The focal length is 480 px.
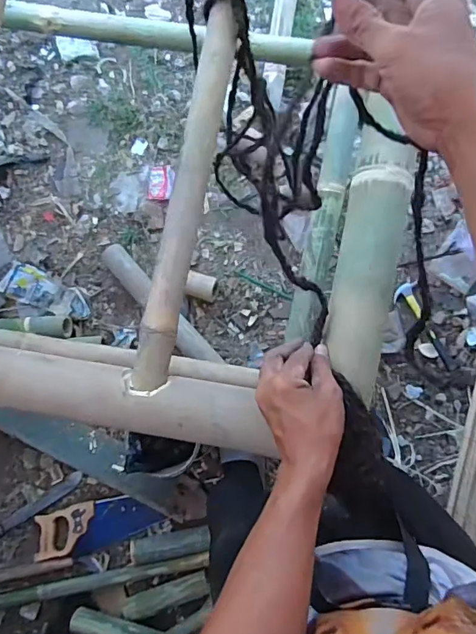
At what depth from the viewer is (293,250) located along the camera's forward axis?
1.38 meters

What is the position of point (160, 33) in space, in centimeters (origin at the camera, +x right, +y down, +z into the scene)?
(-21.0, -76.6, 125.9)

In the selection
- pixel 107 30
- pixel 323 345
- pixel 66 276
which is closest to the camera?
pixel 323 345

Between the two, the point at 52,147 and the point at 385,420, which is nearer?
the point at 385,420

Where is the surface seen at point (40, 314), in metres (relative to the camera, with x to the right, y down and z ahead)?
(-0.589, -0.008, 1.410)

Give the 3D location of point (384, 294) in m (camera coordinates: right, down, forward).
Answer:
(0.157, -0.024, 0.514)

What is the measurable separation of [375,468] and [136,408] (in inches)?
10.32

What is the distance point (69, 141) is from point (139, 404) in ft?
3.92

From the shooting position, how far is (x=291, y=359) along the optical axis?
1.640 feet

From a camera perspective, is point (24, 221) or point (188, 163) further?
point (24, 221)

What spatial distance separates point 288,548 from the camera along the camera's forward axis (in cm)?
39.4

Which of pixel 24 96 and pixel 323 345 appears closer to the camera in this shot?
pixel 323 345

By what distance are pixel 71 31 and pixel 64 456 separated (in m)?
1.14

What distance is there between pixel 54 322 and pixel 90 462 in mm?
409

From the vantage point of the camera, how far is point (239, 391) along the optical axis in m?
0.55

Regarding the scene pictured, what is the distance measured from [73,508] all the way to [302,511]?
114.0cm

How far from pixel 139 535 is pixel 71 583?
239 millimetres

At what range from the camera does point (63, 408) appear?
540mm

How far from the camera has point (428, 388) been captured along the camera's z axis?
1351mm

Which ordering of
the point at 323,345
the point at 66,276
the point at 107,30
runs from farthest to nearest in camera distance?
1. the point at 66,276
2. the point at 107,30
3. the point at 323,345

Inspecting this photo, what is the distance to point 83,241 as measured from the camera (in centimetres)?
142.8

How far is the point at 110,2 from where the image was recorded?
1443mm

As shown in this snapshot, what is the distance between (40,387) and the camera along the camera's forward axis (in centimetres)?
53.5
